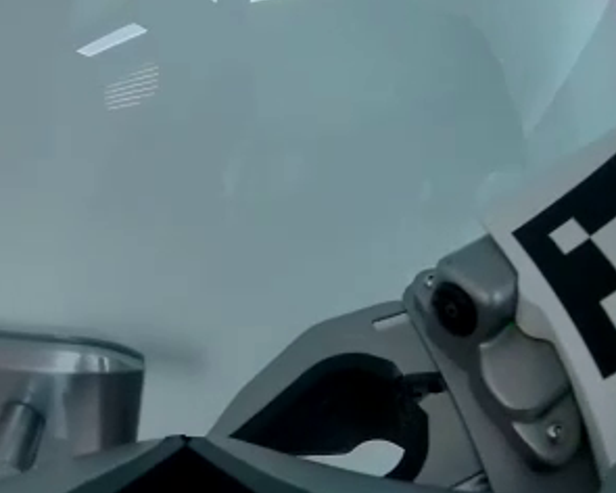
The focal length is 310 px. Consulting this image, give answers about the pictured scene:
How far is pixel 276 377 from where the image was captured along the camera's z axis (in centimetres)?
11.5

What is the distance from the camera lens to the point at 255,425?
10.6 centimetres

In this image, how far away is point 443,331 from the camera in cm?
10.2

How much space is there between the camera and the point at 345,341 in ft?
0.383

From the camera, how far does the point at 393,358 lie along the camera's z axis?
0.352 feet

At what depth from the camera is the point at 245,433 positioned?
104mm
